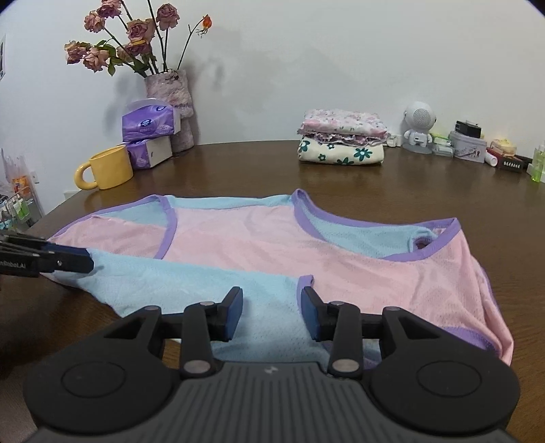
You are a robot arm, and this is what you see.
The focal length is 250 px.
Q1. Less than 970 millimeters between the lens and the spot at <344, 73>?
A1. Yes

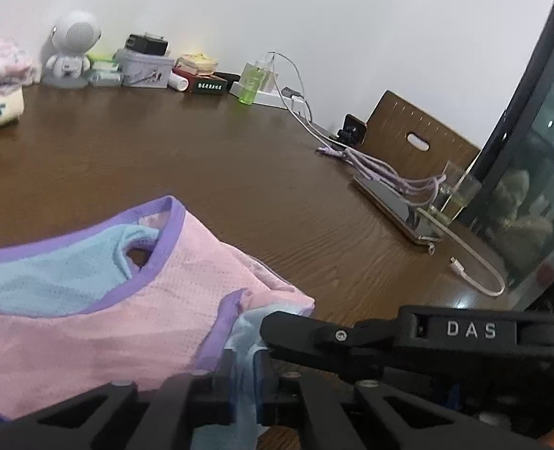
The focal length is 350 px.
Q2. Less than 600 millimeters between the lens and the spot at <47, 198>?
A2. Yes

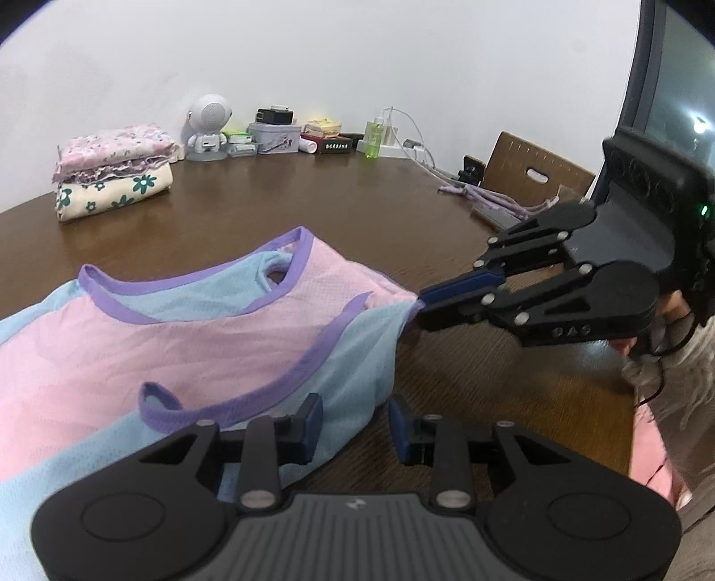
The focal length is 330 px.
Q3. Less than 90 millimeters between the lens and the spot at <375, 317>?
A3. No

